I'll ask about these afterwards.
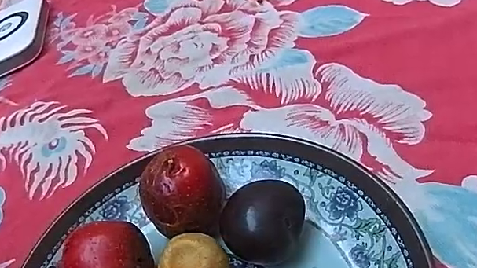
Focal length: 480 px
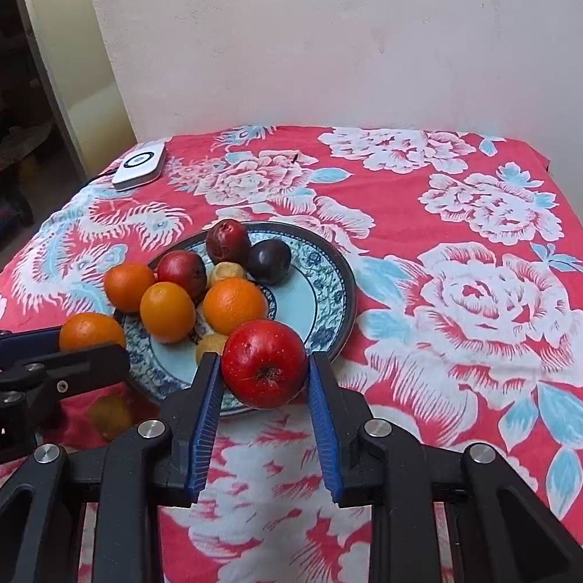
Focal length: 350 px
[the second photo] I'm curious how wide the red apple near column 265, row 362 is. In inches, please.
1.1 in wide.
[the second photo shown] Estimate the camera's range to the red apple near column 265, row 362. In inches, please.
Roughly 4.2 in from the viewpoint.
